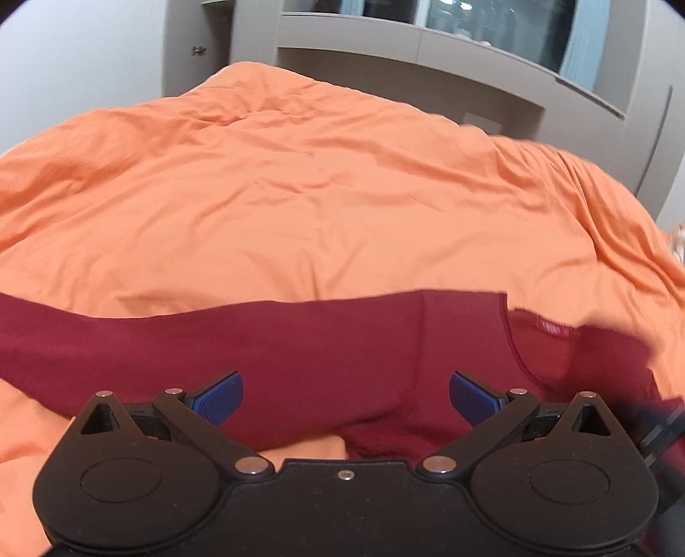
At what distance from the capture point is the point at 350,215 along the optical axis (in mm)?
470

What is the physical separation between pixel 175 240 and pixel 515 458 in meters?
0.394

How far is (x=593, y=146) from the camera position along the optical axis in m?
1.165

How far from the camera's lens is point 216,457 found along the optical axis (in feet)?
0.201

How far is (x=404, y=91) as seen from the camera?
1.402 m

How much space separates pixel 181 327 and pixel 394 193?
0.414 metres

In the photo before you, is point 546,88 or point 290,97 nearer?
point 290,97

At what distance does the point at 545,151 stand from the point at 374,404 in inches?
30.15

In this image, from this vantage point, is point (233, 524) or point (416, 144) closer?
point (233, 524)

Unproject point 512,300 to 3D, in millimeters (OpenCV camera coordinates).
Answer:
(215, 4, 376)

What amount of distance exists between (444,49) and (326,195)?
4.116 ft

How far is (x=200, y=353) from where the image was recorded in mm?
245

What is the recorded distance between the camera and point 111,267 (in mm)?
298

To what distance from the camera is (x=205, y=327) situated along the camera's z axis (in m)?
0.264

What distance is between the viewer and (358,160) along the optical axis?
633 mm

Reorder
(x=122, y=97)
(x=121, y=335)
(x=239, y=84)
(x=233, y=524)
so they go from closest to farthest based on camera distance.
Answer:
(x=233, y=524) < (x=121, y=335) < (x=239, y=84) < (x=122, y=97)

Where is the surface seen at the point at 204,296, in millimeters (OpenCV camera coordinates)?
(-140, -1, 295)

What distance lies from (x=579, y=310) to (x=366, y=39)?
1.482m

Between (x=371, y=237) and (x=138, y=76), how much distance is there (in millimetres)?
1599

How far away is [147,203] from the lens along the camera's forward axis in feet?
1.287

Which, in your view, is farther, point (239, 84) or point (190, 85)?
point (190, 85)

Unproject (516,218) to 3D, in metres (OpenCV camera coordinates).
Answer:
(0.336, -0.156, 0.557)

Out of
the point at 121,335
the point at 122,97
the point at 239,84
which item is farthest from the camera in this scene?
the point at 122,97
